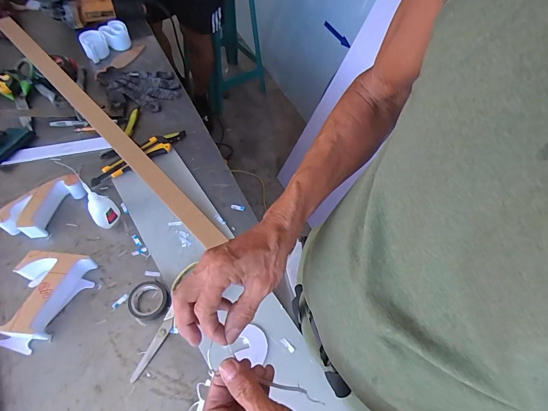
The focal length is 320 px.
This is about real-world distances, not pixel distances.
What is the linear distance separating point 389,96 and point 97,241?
0.519 metres

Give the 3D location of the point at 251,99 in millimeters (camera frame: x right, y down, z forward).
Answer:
(-132, -622, 1869)

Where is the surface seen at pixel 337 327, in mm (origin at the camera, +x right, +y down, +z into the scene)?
(63, 121, 317)

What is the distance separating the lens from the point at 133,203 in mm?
599

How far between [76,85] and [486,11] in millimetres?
789

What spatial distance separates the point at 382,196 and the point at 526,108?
138mm

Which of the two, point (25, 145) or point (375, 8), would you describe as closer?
point (25, 145)

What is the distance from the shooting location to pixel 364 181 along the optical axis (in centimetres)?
32.9

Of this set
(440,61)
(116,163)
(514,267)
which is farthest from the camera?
(116,163)

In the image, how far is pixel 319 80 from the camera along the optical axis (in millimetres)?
2291

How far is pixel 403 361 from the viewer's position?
268mm

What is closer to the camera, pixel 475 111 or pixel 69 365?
pixel 475 111

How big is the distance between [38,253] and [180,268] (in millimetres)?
213

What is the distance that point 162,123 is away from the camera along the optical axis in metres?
0.716

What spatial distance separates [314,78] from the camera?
2.268 m

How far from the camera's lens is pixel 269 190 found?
154.9 centimetres

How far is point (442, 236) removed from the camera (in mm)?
235

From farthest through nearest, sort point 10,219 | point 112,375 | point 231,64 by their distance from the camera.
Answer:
point 231,64
point 10,219
point 112,375

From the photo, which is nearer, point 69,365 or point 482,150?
point 482,150

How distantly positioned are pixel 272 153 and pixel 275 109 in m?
0.358

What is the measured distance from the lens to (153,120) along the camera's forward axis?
0.719 meters

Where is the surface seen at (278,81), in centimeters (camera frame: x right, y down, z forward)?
(3.1, -86.5, 221.5)

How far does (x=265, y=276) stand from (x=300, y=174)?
0.124m
